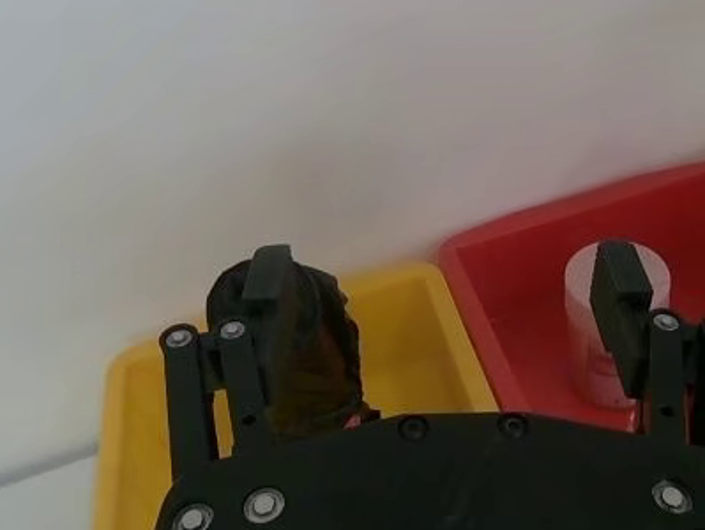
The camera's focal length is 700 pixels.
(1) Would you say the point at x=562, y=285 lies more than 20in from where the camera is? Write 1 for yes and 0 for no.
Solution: 0
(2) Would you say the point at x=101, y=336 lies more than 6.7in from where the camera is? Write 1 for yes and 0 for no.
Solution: 1
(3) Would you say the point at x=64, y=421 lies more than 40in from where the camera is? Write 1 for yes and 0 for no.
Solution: 0
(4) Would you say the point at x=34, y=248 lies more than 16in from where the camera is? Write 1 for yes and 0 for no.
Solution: 0
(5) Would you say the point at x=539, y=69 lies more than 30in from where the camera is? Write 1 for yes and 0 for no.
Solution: 0
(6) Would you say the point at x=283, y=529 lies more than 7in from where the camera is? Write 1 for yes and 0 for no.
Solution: 0
